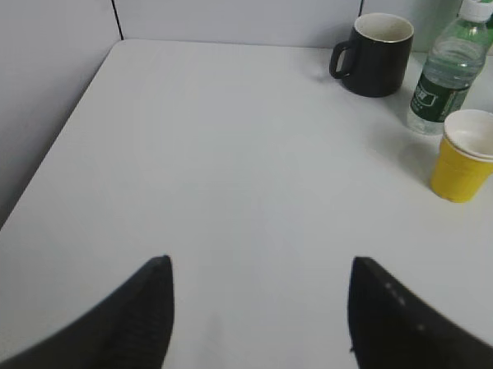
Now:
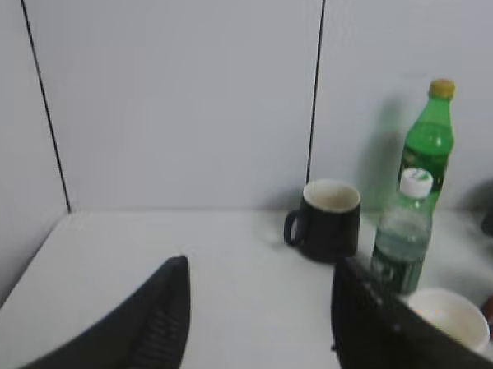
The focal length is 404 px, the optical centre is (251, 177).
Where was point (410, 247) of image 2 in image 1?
[458, 75]
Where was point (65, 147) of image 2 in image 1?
out of view
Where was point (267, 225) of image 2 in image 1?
[312, 61]
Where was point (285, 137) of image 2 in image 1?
out of view
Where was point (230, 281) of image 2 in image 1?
[275, 107]
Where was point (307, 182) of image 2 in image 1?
[359, 16]
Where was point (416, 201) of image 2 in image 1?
[474, 27]
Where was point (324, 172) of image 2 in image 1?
[378, 9]
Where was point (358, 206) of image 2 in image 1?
[410, 39]
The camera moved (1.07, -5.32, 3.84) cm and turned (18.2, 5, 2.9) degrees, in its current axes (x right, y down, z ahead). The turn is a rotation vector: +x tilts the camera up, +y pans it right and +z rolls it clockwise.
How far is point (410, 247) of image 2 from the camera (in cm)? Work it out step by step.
In image 1: (458, 75)
Lens distortion: small
Corrected for the turn = (458, 75) rotated by (-18.2, -5, -2.9) degrees = (408, 198)
Parallax in y = 198 - 247 = -49 px
Pixels from centre = 198 - 177 = 21 px
Depth = (focal length * move down - pixels from centre * move ahead) / parallax = (404 * (-5.32) - 21 * 3.84) / (-49) = (-2149.28 - 80.64) / (-49) = -2229.92 / (-49) = 45.5 cm
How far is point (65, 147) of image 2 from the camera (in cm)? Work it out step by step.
In image 1: out of view, so can't triangulate
Depth: about 62.3 cm
